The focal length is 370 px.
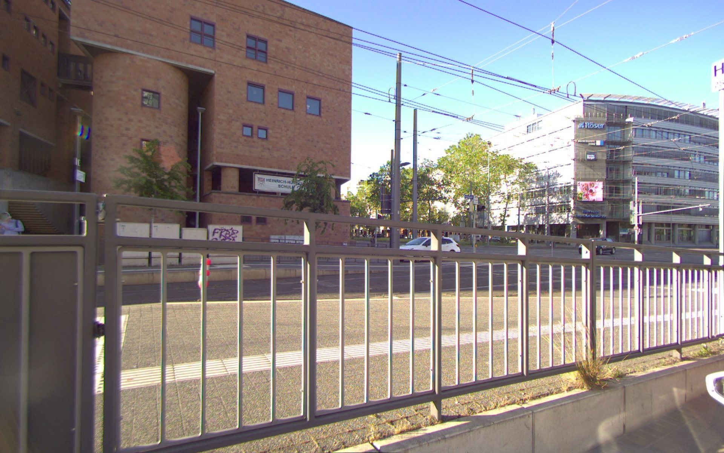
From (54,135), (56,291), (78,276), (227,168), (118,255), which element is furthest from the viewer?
(54,135)

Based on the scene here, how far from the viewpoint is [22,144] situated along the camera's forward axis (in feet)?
96.9

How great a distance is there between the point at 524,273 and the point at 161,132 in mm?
25188

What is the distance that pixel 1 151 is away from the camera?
1009 inches

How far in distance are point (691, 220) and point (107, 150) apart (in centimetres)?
9282

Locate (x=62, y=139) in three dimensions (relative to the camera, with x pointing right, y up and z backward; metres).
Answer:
(-27.43, 7.81, -33.70)

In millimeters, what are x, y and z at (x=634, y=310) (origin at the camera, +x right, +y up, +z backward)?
(4196, -1222, -5787)

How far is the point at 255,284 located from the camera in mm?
9525

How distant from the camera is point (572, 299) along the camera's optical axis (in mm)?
6831

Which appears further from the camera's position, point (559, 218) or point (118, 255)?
point (559, 218)

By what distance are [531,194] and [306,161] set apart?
5862 cm

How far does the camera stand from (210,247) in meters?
13.1

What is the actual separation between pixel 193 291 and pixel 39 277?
150 inches

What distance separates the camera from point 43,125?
1184 inches

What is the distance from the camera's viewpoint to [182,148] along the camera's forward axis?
28081mm

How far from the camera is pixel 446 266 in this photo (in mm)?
15449

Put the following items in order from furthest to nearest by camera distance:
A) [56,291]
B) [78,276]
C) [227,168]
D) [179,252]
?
[227,168] → [179,252] → [78,276] → [56,291]

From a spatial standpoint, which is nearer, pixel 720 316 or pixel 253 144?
pixel 720 316

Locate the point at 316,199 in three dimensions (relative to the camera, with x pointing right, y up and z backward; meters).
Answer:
(-3.30, 1.97, -25.17)

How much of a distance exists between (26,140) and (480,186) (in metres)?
57.9

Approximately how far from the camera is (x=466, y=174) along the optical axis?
219ft

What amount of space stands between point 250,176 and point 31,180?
15635 millimetres

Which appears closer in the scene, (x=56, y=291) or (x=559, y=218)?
(x=56, y=291)
